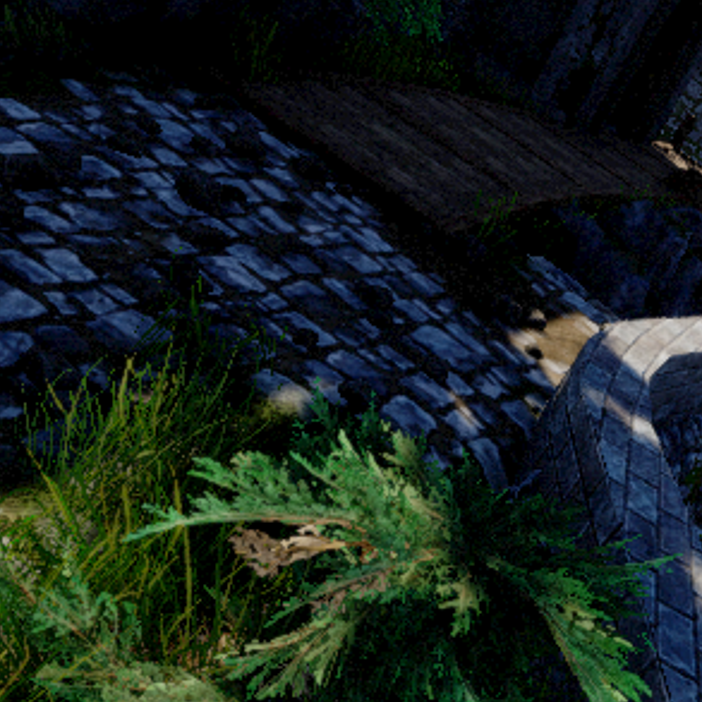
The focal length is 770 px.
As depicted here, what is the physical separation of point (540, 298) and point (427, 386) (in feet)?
9.38

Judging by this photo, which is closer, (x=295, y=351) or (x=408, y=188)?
(x=295, y=351)

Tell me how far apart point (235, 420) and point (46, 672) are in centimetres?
180

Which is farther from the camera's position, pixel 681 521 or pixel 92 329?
pixel 92 329

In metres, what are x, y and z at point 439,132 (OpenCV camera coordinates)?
(1.24, -2.74, 10.63)

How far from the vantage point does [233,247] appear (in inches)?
212

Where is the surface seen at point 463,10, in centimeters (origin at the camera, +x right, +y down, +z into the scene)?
(242, -663, 1671)

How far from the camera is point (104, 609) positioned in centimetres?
227

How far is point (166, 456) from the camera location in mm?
3024

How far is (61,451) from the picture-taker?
2.96 metres

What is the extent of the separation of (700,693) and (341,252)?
4.28 metres

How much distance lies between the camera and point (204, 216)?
5617 millimetres

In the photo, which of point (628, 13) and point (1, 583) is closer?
point (1, 583)

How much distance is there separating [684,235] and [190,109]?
7.87m

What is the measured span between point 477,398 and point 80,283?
2.36m

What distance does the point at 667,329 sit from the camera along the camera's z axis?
19.2 ft

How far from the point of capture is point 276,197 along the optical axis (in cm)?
640

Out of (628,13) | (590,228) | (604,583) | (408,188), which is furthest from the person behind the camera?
(628,13)

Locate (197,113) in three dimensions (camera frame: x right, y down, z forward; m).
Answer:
(-1.21, -1.90, 7.20)

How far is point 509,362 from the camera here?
5.68 m

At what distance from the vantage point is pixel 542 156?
12440mm

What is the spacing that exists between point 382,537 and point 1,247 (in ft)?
11.2

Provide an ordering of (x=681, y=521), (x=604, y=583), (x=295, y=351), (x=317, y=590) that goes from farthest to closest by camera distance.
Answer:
(x=295, y=351) > (x=681, y=521) > (x=604, y=583) > (x=317, y=590)
